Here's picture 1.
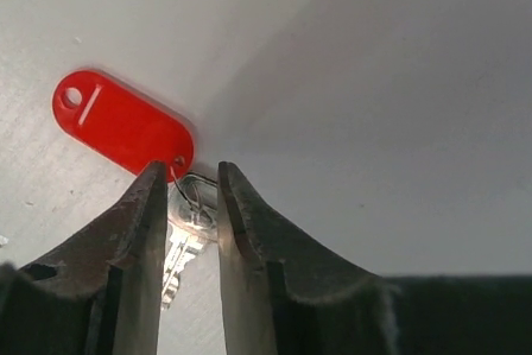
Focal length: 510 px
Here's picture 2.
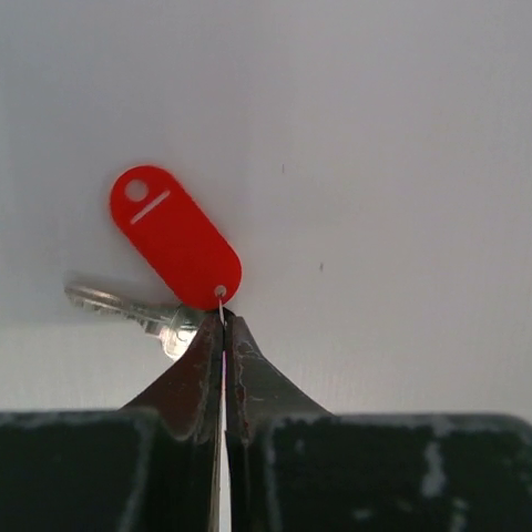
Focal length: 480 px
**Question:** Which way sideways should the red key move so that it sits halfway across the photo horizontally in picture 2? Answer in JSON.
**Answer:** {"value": "right"}

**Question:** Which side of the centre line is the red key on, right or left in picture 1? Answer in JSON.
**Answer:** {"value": "left"}

